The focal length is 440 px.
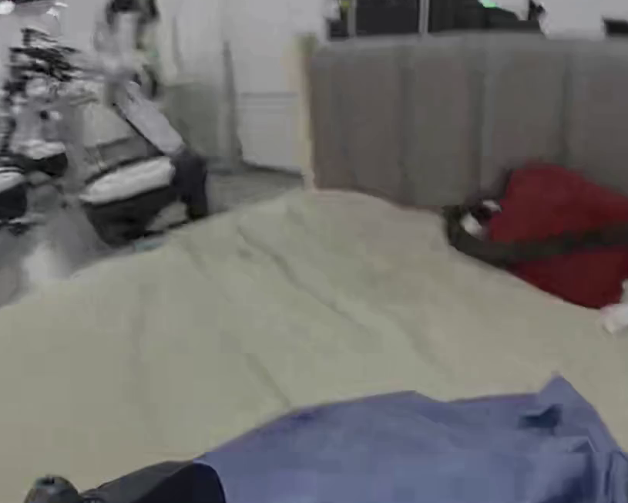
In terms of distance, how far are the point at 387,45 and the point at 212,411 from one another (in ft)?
2.328

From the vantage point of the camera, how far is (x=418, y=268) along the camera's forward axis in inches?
25.57

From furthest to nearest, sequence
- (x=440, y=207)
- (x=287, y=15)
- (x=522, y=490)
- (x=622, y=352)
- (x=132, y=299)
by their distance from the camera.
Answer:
(x=287, y=15)
(x=440, y=207)
(x=132, y=299)
(x=622, y=352)
(x=522, y=490)

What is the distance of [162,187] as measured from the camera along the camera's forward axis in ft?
7.171

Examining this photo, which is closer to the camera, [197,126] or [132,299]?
[132,299]

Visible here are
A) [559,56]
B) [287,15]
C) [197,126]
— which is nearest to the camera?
[559,56]

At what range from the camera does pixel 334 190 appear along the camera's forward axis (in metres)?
1.046

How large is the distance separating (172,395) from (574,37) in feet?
2.362

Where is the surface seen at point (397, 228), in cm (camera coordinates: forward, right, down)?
(79.1, 15.1, -4.2)

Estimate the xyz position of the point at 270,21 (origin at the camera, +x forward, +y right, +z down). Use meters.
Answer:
(2.612, -0.362, -1.446)

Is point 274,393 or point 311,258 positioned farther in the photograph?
point 311,258

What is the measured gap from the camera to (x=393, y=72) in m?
0.795

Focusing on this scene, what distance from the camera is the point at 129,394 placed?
1.547 feet

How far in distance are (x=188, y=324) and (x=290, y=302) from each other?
0.478ft

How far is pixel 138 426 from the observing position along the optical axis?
1.386ft

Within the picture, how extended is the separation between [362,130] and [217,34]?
2.673 m

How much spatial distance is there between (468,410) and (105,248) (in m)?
2.300

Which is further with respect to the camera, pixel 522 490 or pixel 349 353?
pixel 349 353

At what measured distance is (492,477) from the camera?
254 millimetres

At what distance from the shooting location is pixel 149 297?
686mm

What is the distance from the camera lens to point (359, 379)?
0.444 meters

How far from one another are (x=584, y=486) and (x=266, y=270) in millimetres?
561

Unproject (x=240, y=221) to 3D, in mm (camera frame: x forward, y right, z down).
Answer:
(958, -162, -63)
